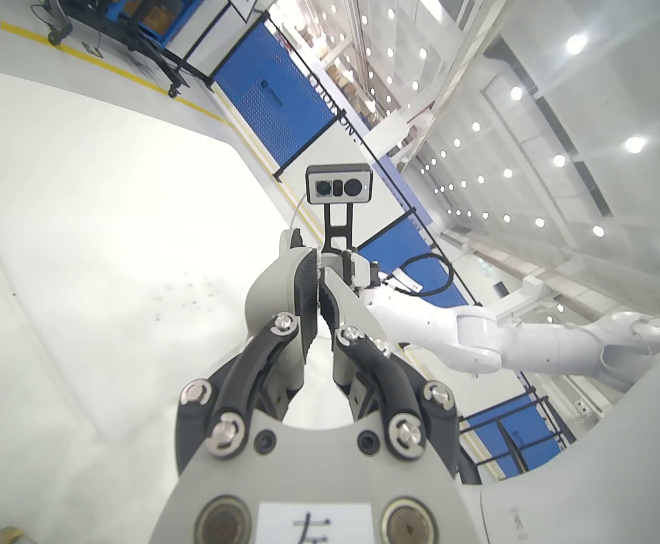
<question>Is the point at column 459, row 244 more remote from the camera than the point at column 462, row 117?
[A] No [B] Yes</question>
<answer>B</answer>
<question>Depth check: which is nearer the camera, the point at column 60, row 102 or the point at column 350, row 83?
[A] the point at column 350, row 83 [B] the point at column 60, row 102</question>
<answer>B</answer>
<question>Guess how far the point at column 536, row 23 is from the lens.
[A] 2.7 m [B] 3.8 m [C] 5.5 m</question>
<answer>A</answer>
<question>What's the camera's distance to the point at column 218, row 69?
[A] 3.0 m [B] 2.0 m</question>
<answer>A</answer>
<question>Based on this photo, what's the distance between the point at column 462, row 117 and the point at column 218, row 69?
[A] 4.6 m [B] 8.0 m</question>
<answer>A</answer>
